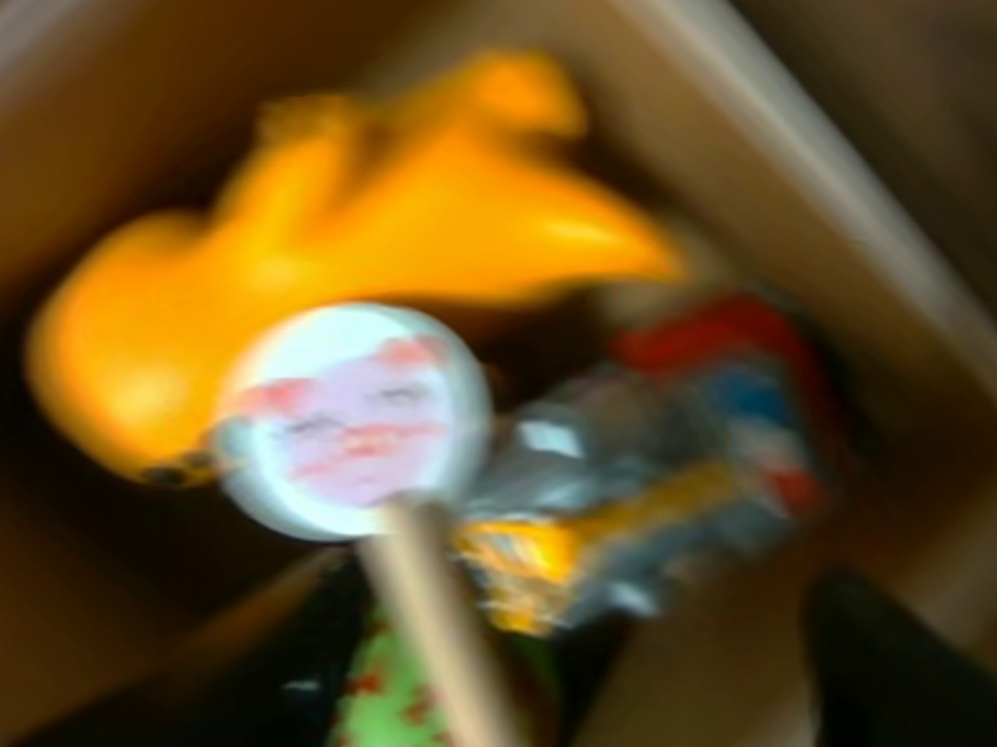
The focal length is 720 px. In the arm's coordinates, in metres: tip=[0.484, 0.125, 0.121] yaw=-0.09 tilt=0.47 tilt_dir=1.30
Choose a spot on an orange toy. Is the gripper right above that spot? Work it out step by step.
Orange toy: pixel (407, 201)
Going straight down, the gripper lands at: (555, 514)
Gap right in the image: about -0.035 m
Gap up in the image: about 0.071 m
Image right, in the arm's axes = (cos(yaw), sin(yaw)) = (cos(-0.09), sin(-0.09)) = (0.996, -0.090)
Image up, in the arm's axes = (-sin(yaw), cos(yaw)) = (0.090, 0.996)
Move = gap right * image right + gap up * image up = -0.035 * (0.996, -0.090) + 0.071 * (0.090, 0.996) = (-0.028, 0.074) m
New position = tip + move = (0.484, 0.125) + (-0.028, 0.074) = (0.456, 0.199) m
Distance to move = sqrt((-0.028)^2 + 0.074^2) = 0.079 m
Lined up (within 0.02 m)? 0.079 >= 0.02, so no
